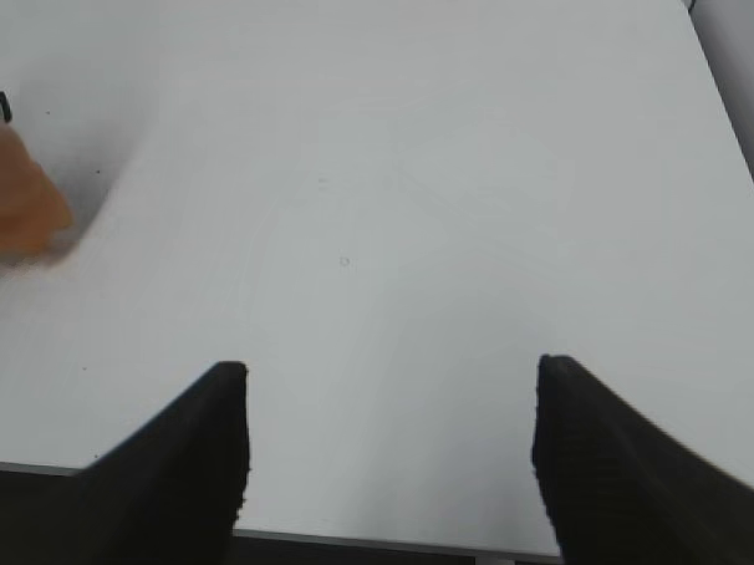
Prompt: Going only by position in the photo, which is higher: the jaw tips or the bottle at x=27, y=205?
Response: the bottle at x=27, y=205

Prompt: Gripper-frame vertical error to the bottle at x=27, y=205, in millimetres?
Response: down 42 millimeters

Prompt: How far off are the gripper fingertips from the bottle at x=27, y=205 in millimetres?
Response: ~345 millimeters

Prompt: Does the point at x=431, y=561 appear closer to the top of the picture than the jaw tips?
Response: no

